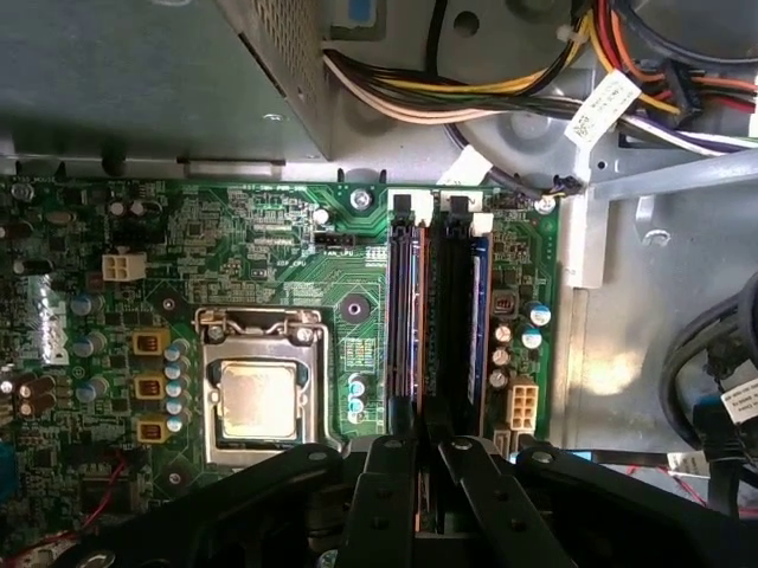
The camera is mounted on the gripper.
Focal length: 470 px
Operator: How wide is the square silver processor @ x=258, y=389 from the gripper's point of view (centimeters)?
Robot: The square silver processor @ x=258, y=389: about 3.0 centimeters.
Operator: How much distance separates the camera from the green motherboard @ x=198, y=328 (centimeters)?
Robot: It's 18.6 centimeters away.
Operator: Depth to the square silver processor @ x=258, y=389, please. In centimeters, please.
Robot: Around 18.8 centimeters.
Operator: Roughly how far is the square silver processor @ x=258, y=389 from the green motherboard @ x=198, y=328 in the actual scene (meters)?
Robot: ~0.034 meters
